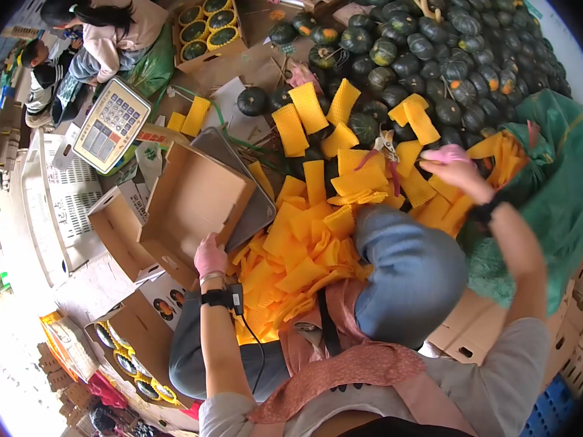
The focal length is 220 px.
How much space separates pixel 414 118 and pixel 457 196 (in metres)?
0.250

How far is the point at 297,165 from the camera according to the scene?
2.052ft

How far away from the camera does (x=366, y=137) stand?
54.2cm

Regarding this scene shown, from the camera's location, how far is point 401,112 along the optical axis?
519mm

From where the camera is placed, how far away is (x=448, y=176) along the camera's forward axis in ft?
1.024

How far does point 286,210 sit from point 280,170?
166mm

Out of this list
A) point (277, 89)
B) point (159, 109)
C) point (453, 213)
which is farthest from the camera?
point (159, 109)

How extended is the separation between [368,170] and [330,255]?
23.4 centimetres

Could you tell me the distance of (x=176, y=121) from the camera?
0.658m

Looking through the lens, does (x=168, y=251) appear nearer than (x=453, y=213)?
No

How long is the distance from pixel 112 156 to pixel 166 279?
17.79 inches

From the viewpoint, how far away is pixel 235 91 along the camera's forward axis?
621mm

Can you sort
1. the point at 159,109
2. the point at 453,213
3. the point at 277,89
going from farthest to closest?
1. the point at 159,109
2. the point at 277,89
3. the point at 453,213

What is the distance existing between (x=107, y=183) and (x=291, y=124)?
0.860 metres

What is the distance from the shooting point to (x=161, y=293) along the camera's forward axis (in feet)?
1.988

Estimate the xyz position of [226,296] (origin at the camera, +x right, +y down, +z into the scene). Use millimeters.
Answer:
(-134, 163, 429)

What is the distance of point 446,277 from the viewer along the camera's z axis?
238 mm

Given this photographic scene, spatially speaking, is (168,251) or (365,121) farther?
(168,251)

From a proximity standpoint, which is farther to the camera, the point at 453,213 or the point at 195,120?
the point at 195,120

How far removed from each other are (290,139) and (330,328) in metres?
0.487

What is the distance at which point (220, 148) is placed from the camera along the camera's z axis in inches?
22.77

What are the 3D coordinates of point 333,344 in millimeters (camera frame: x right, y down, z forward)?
(90, 261, 404)

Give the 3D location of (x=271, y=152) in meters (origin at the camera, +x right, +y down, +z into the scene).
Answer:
(-0.060, -0.203, 0.667)
